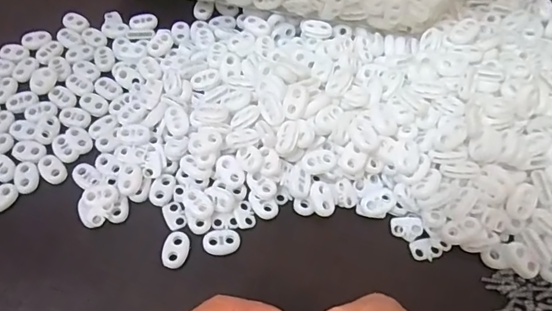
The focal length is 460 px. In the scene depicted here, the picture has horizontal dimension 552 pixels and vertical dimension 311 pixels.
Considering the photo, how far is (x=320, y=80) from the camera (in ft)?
1.03

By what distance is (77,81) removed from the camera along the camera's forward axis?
1.074 feet

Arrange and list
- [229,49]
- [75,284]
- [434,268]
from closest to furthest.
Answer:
1. [75,284]
2. [434,268]
3. [229,49]

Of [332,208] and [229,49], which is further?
[229,49]

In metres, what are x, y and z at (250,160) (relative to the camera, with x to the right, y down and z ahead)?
(-0.017, 0.003, 0.288)

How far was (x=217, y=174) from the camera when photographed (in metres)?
0.30

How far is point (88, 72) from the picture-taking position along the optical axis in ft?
1.09

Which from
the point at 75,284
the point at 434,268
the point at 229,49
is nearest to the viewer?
the point at 75,284

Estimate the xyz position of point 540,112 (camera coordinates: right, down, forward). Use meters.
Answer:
(0.167, -0.028, 0.318)

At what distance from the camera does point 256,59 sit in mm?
324

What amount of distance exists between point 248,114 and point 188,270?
0.350 feet

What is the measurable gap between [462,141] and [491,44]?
0.300 ft

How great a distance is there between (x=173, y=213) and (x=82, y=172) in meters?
0.07

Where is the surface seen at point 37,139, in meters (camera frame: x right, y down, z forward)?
(-0.163, -0.011, 0.300)

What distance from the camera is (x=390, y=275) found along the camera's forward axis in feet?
0.94

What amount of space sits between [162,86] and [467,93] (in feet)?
0.66

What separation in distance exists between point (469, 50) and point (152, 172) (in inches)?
9.02

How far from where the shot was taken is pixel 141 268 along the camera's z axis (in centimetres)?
27.0

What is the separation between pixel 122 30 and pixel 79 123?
0.09 m

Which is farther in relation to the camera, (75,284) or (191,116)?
(191,116)

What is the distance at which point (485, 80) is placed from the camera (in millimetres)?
319

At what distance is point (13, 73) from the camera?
0.32 m

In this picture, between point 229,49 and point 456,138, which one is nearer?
point 456,138
